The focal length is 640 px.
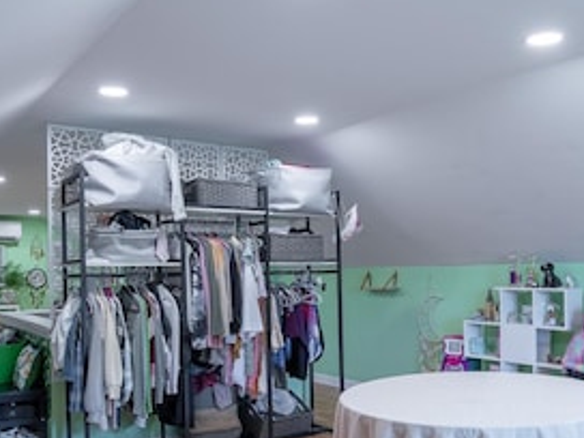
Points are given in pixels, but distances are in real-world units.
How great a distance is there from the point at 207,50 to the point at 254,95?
2.57 ft

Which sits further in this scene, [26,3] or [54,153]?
[54,153]

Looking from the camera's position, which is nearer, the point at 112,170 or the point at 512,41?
the point at 512,41

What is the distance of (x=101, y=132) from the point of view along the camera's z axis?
459 centimetres

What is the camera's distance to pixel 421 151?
457cm

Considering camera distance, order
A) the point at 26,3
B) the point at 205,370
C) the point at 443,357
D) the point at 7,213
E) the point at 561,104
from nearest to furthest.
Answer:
the point at 26,3
the point at 561,104
the point at 205,370
the point at 443,357
the point at 7,213

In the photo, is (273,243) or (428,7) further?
(273,243)

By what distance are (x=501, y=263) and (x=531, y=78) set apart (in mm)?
2142

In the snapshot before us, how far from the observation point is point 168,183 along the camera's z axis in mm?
4105

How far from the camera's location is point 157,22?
2746 mm

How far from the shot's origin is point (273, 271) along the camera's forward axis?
5147 mm

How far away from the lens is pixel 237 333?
4.22m

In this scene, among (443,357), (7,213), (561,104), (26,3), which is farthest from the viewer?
(7,213)

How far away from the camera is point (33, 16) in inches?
77.6

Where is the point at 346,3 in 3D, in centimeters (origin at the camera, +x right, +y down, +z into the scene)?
(21, -84, 260)

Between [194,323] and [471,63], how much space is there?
89.0 inches

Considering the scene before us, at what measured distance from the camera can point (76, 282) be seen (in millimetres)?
4339

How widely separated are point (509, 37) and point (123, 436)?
351 cm

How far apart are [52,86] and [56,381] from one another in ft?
6.16

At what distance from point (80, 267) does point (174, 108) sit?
1.15m

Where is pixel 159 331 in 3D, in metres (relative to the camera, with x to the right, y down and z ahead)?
(-0.83, 0.71, 4.00)

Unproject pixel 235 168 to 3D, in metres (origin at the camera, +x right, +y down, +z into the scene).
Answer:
(-0.47, -0.40, 5.28)

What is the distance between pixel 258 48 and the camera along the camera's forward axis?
3.09m
